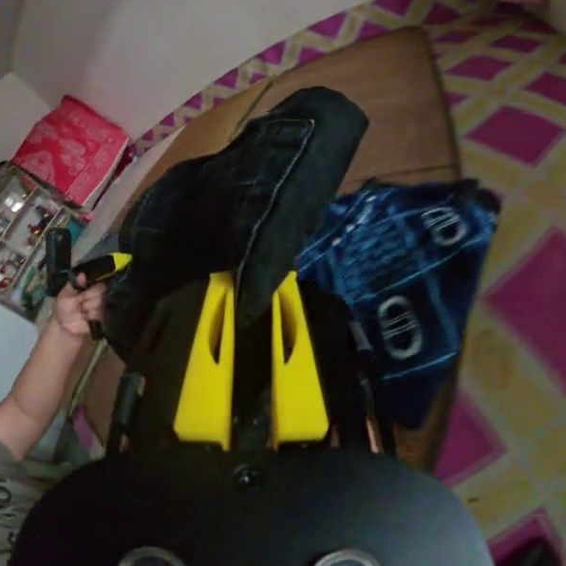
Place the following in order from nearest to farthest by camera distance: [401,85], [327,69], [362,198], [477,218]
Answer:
[477,218] < [362,198] < [401,85] < [327,69]

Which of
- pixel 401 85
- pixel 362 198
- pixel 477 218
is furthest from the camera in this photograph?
pixel 401 85

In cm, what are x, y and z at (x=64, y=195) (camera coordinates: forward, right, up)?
(216.5, -234.0, 92.9)

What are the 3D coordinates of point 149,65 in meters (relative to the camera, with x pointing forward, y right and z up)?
(1.619, -1.086, 1.858)

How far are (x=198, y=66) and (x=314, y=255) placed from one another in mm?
2099

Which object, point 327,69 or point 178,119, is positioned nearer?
point 327,69

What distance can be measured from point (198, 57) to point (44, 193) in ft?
7.659

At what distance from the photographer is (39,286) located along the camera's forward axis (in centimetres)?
213.4

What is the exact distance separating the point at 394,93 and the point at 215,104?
67.79 inches

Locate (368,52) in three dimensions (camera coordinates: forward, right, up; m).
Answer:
(1.051, 0.493, 1.177)

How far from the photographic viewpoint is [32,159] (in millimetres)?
1848

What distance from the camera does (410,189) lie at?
1.670 feet

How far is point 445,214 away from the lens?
421 mm

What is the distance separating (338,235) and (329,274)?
0.271ft

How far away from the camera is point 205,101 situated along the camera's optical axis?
1.907 metres

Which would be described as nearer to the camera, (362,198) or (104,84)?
(362,198)

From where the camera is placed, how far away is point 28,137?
175.6 centimetres

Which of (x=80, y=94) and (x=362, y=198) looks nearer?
(x=362, y=198)

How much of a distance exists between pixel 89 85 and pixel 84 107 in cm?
35.1

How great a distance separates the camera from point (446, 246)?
39.4cm

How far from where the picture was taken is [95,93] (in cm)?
191.6

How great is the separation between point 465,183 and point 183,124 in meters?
2.533

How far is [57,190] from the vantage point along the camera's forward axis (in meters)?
2.120
